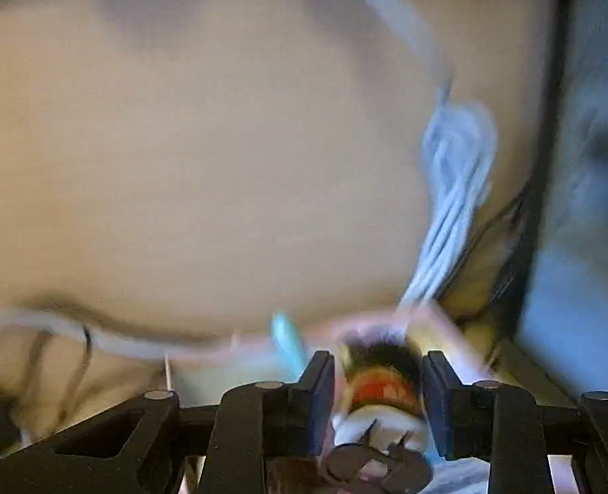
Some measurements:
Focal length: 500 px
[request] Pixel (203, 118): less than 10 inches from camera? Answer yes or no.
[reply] No
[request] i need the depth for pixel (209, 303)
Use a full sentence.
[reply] The range from the camera to pixel (209, 303) is 14.8 inches.
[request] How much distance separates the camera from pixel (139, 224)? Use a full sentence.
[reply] The camera's distance to pixel (139, 224) comes out to 13.4 inches.
